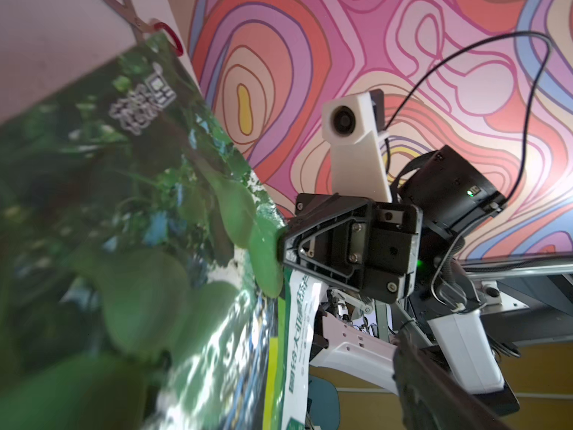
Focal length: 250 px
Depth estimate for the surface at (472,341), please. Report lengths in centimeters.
Maybe 33.3 cm.
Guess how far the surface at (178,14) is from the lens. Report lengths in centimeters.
Roughly 43.0 cm.
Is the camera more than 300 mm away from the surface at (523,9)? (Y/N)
Y.
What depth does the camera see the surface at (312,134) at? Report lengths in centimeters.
It's about 53.1 cm away.
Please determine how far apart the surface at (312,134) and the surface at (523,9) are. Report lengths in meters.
The distance is about 0.361 m.
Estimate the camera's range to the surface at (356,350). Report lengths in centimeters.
Depth: 38.1 cm.
